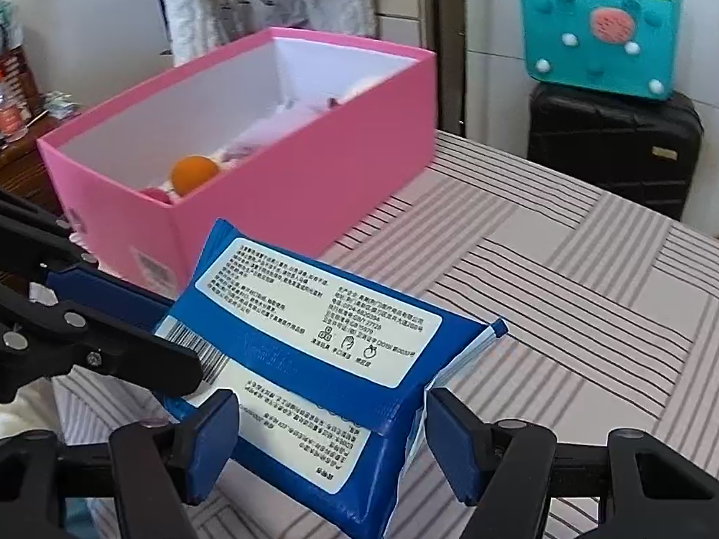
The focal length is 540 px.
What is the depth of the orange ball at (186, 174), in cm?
50.4
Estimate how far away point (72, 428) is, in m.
0.317
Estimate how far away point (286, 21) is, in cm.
150.7
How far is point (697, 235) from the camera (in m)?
0.384
